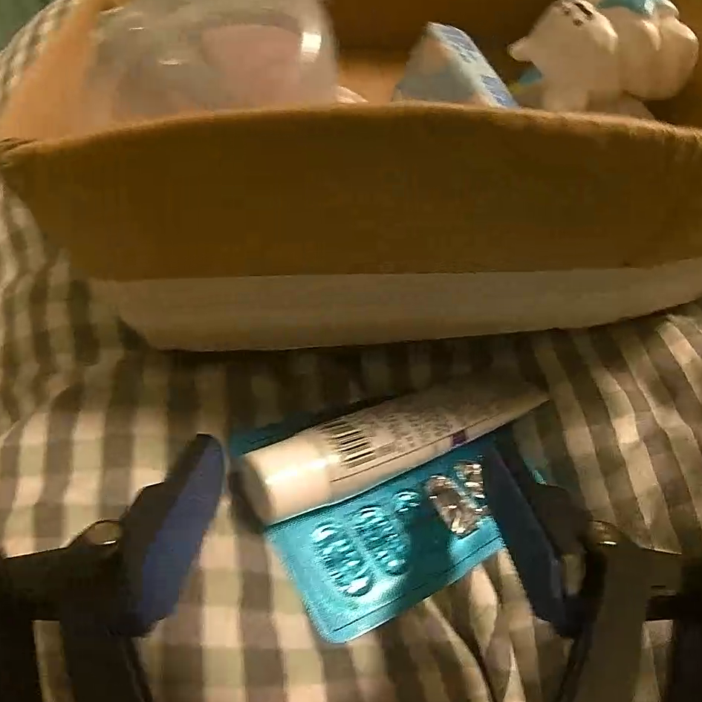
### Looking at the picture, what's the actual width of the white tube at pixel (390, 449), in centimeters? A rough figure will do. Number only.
2

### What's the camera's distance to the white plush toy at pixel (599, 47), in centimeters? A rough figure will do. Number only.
11

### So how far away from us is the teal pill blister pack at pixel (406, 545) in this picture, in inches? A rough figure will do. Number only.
5

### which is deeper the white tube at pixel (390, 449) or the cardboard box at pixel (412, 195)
white tube

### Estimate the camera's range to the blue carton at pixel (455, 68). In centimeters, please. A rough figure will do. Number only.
14

